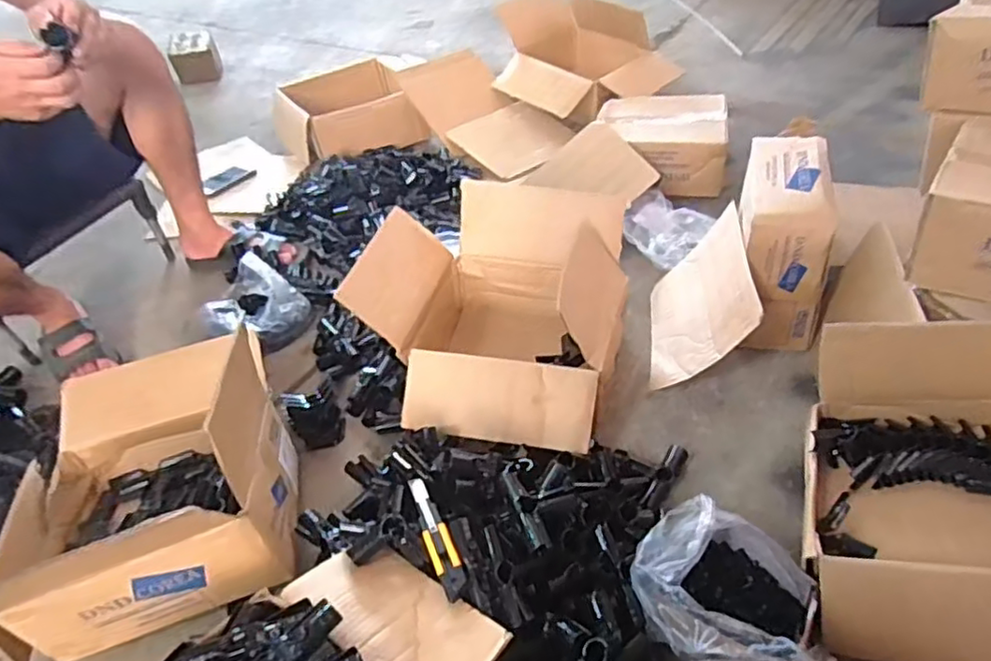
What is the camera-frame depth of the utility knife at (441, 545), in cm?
83.4
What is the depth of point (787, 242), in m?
1.158
